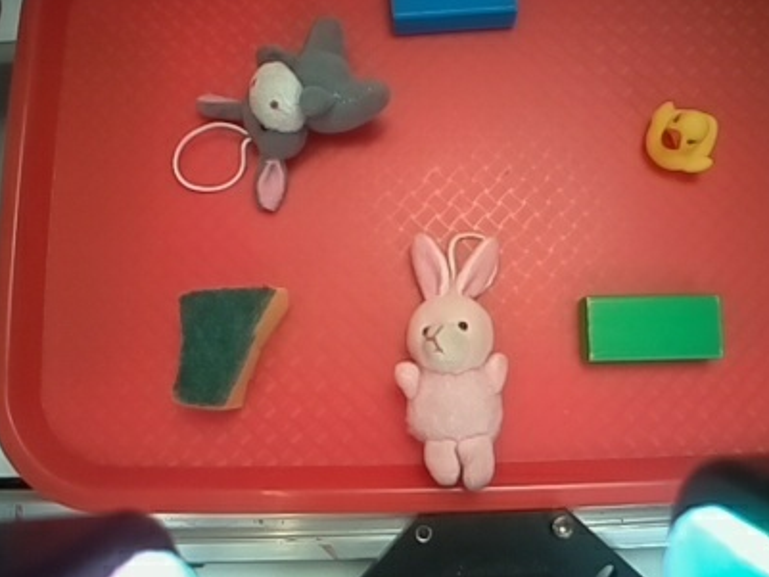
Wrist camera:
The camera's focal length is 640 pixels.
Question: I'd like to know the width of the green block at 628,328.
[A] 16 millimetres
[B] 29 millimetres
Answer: B

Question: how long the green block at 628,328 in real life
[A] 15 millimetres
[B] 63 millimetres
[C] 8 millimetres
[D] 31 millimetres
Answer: B

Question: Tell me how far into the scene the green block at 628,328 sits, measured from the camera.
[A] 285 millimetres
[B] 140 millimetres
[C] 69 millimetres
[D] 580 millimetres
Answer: A

